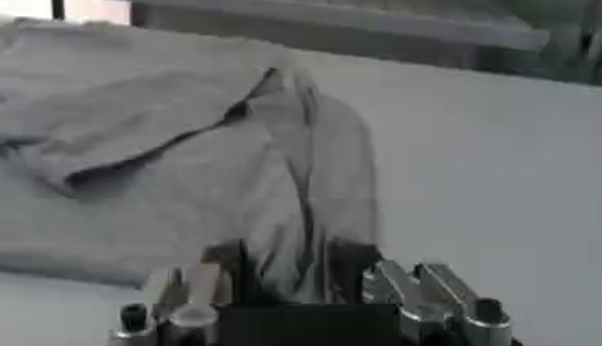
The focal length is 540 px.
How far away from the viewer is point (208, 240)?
0.24m

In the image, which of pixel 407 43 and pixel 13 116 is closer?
pixel 13 116

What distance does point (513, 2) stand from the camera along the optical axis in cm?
127.7

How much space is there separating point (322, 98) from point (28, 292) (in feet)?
0.79

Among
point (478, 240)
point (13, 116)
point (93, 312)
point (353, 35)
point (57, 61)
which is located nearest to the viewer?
point (93, 312)

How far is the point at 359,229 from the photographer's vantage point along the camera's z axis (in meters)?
0.26

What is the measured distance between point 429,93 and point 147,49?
247 millimetres

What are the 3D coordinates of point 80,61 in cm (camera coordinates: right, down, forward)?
(-17.7, -9.0, 42.3)

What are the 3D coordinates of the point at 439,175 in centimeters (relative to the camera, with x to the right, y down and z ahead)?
(8.2, 0.1, 32.3)

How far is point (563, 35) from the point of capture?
1016mm

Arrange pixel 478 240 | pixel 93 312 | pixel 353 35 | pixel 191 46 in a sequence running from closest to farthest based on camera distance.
pixel 93 312
pixel 478 240
pixel 191 46
pixel 353 35

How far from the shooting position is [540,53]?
112.5 centimetres

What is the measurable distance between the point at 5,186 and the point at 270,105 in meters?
0.17

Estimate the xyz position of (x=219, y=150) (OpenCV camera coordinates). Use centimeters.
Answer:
(-4.5, -1.2, 29.7)

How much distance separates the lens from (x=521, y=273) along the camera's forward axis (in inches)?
9.79

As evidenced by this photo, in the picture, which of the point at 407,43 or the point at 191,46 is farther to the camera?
the point at 407,43

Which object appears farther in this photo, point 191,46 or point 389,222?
point 191,46

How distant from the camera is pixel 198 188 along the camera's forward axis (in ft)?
0.89

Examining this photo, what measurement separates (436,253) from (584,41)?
862 millimetres

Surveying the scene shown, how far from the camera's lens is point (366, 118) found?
38.8 cm

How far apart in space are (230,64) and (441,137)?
187 mm

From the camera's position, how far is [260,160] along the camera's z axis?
29.1 centimetres

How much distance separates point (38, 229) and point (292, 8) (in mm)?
860
